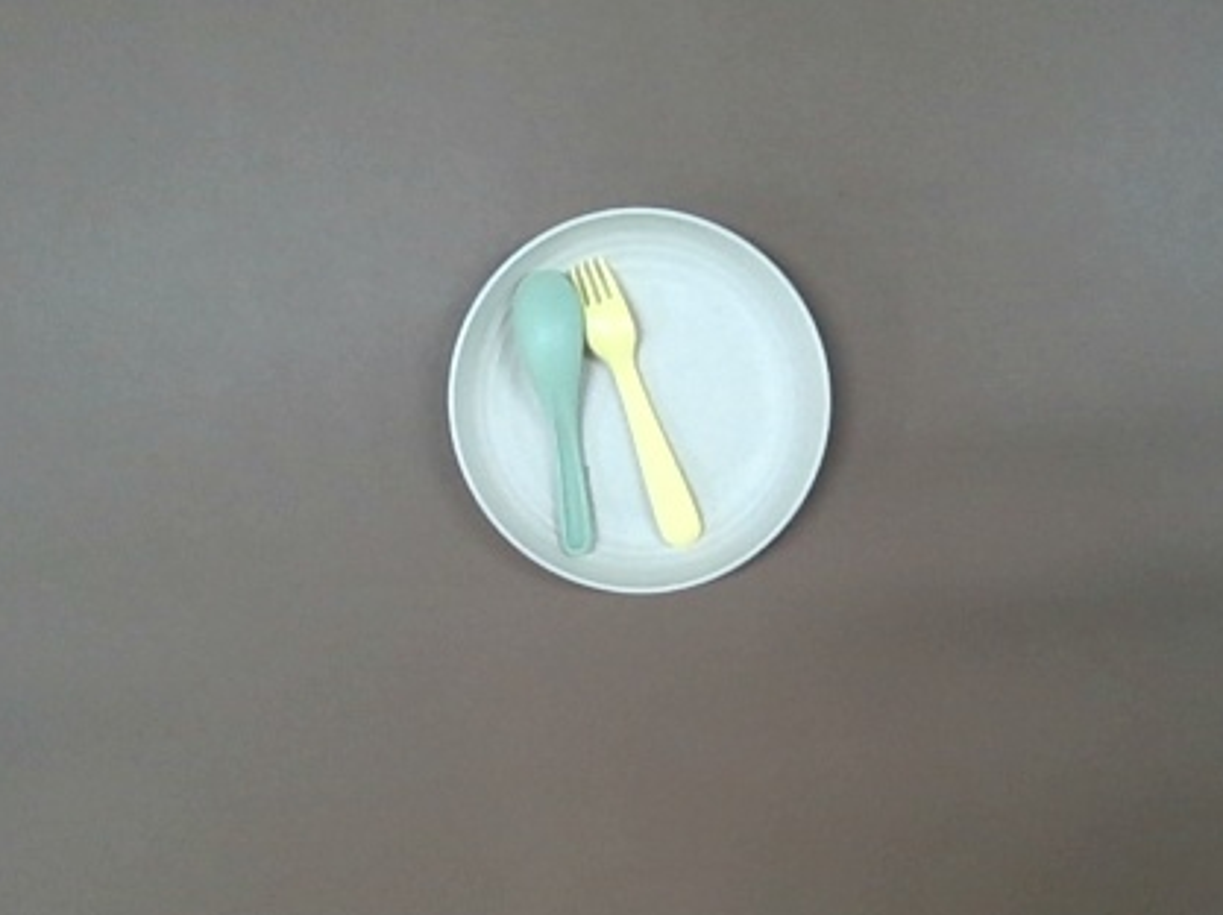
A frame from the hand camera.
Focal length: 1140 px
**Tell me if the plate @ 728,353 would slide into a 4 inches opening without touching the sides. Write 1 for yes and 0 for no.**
0

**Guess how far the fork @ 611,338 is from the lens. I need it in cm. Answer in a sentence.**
The fork @ 611,338 has a depth from the camera of 59.6 centimeters.

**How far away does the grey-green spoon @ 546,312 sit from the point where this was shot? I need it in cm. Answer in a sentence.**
The z-distance from the camera to the grey-green spoon @ 546,312 is 58.3 centimeters.

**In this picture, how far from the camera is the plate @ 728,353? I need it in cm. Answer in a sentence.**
The distance between the lens and the plate @ 728,353 is 60.8 centimeters.

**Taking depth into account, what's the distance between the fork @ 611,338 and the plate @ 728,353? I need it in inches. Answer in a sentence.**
In the real scene, the fork @ 611,338 and the plate @ 728,353 are separated by 2.5 inches, point to point.

